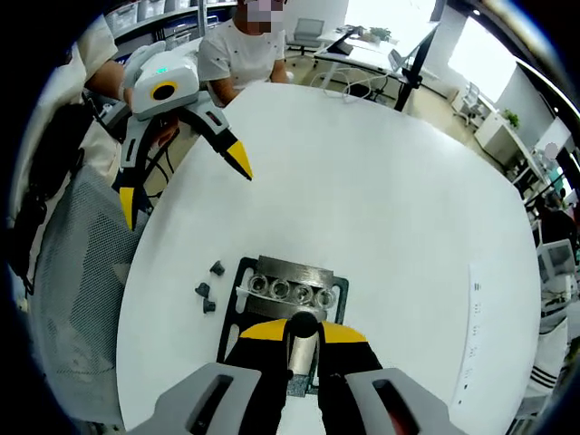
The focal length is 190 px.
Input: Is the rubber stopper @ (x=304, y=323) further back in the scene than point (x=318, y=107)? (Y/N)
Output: N
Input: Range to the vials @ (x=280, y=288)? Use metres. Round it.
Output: 0.18 m
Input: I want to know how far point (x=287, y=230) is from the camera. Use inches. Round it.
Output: 10 in
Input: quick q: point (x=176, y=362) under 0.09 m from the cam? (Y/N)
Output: N
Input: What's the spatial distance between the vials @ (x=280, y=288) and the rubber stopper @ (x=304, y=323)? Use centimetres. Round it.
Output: 7 cm
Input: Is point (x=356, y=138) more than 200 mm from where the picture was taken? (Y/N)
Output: Y
